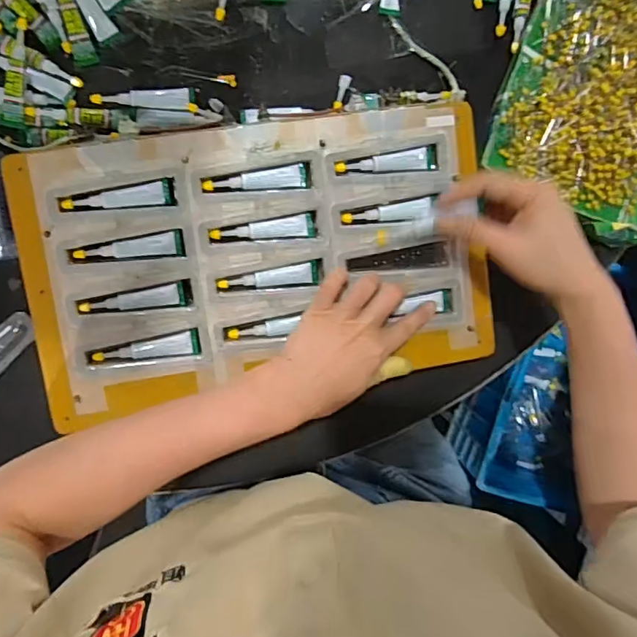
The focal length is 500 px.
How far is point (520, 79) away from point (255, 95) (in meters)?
0.250

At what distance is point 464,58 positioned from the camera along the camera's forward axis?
0.451m

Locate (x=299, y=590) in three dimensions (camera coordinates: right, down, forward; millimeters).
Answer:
(-10, 119, 240)

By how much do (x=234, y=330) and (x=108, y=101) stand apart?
0.726ft

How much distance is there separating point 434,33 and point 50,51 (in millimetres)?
335

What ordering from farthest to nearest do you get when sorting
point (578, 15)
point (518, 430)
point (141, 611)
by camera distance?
point (518, 430) > point (578, 15) > point (141, 611)

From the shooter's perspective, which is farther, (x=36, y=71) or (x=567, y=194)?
(x=567, y=194)

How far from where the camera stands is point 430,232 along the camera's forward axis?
393 millimetres

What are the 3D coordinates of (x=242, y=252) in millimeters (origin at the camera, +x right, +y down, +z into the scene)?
(-64, -57, 413)

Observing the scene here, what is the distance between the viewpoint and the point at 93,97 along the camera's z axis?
390 millimetres

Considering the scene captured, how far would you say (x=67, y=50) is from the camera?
380 mm

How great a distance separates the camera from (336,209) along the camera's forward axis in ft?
1.375

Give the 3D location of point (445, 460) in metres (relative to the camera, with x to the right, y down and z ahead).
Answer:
(0.129, 0.143, 0.554)

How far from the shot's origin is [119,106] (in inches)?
15.68

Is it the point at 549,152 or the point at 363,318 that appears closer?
the point at 363,318

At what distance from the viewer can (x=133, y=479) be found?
13.28 inches

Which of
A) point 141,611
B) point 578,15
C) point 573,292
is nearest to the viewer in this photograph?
point 141,611

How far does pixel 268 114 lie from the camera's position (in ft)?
1.337

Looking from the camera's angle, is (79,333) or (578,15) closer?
(79,333)

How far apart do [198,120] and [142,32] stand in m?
0.088

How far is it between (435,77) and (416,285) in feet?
0.627

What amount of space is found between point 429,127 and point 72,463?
0.374m

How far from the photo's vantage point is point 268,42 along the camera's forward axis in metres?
0.413
